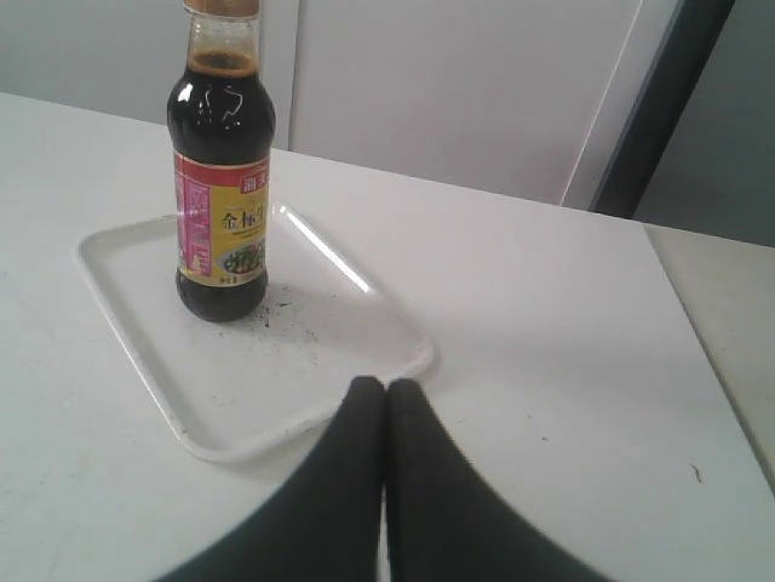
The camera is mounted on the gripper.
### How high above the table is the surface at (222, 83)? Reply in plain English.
Its height is 18.0 centimetres.

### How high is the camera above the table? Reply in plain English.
It's 31.1 centimetres up.

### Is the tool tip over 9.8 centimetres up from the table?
yep

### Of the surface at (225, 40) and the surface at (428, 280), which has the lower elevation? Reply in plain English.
It's the surface at (428, 280).

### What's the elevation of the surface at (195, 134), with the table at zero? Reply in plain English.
It's 15.1 centimetres up.

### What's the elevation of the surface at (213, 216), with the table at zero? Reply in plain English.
It's 9.7 centimetres up.

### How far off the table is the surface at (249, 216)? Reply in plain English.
It's 9.5 centimetres up.

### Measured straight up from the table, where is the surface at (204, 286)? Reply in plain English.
It's 3.8 centimetres up.

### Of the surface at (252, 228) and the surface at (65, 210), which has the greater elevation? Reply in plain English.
The surface at (252, 228) is higher.

